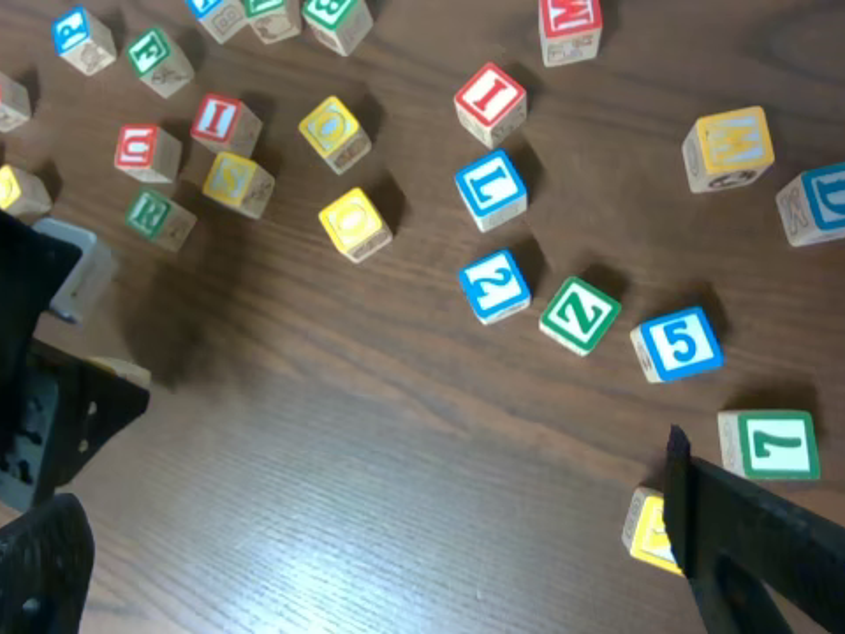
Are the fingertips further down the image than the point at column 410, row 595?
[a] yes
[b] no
[b] no
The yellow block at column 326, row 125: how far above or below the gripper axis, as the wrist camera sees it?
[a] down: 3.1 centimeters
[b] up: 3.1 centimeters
[b] up: 3.1 centimeters
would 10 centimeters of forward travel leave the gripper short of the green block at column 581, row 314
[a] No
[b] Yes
[b] Yes
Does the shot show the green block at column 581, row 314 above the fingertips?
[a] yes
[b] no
[a] yes
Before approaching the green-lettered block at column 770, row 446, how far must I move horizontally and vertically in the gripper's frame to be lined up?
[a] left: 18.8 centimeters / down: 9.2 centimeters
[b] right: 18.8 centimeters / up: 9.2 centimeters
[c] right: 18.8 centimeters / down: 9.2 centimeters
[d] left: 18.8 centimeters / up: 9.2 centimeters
[c] right: 18.8 centimeters / down: 9.2 centimeters
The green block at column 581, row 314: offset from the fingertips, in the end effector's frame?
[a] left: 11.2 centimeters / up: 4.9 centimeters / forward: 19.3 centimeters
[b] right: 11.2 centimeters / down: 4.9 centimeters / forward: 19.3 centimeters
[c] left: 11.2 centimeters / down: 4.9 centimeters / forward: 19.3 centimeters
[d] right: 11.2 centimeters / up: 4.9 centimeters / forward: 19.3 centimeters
[b] right: 11.2 centimeters / down: 4.9 centimeters / forward: 19.3 centimeters
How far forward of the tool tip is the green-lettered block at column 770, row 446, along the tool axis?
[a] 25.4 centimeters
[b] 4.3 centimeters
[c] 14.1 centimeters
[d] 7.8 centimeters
[c] 14.1 centimeters
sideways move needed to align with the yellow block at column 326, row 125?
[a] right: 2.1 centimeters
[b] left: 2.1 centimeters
[b] left: 2.1 centimeters
